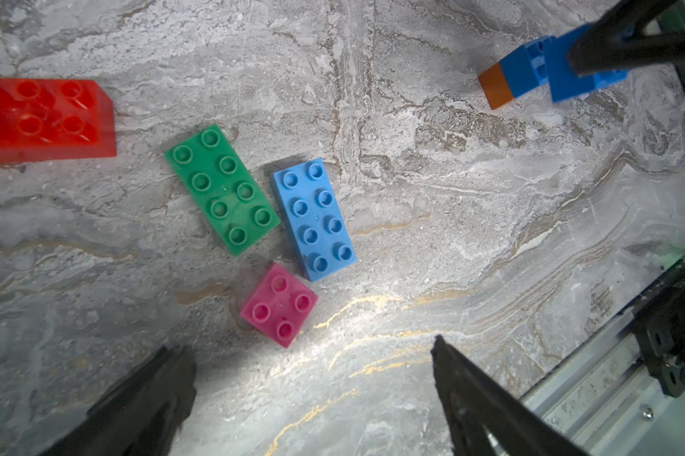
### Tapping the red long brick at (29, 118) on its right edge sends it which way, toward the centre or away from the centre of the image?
away from the centre

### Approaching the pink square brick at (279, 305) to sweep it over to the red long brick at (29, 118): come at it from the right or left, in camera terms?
right

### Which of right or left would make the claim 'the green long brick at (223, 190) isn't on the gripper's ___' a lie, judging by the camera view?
left

